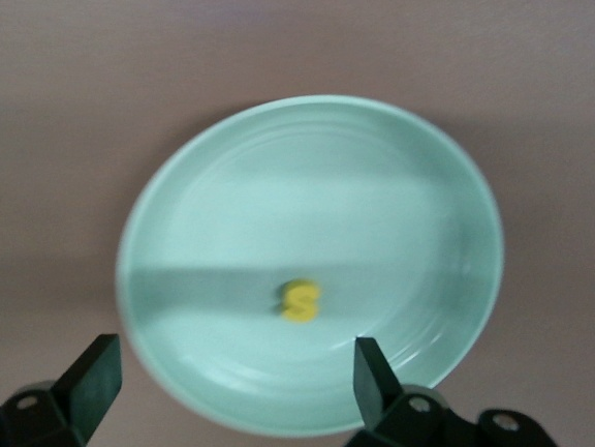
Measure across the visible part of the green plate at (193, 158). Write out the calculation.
Actual size ≈ 19.9 cm
Opposite edges: (139, 356), (478, 172)
Apparent size = sqrt((478 - 139)^2 + (356 - 172)^2) = 386 px
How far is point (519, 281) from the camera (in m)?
0.243
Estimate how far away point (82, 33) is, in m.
0.186
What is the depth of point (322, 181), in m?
0.209
